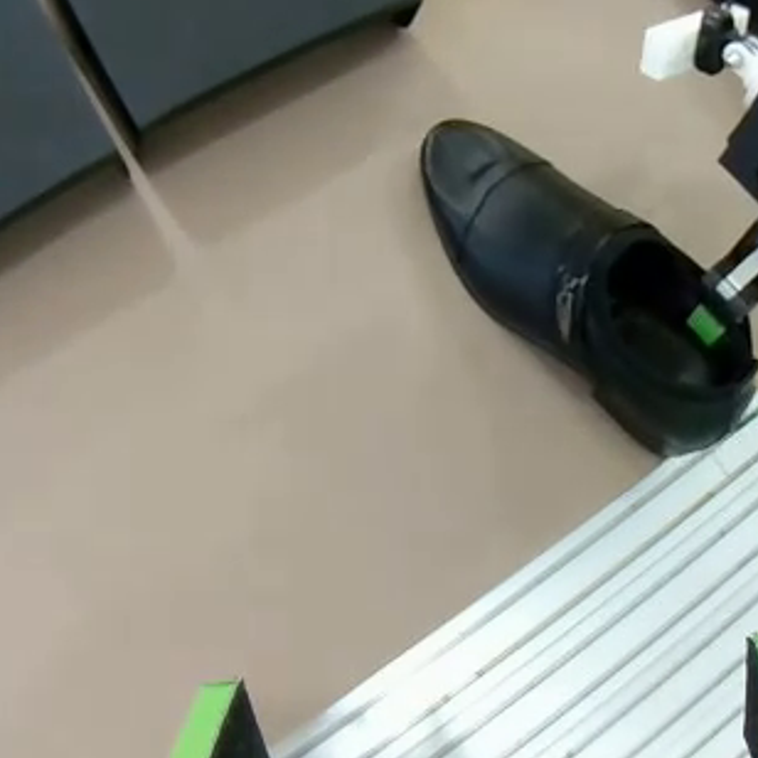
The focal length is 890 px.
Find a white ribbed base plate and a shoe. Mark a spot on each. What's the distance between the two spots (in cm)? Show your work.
White ribbed base plate: at (579, 690), depth ≈ 65.5 cm
Shoe: at (564, 267), depth ≈ 50.8 cm
Offset across the image ≈ 29.2 cm
Depth offset = 65.5 − 50.8 = 14.7 cm
Total distance = √(offset across the image² + depth offset²) = √(29.2² + 14.7²) = 32.7 cm
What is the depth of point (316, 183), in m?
0.576
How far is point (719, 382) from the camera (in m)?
0.506
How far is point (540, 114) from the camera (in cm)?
62.0
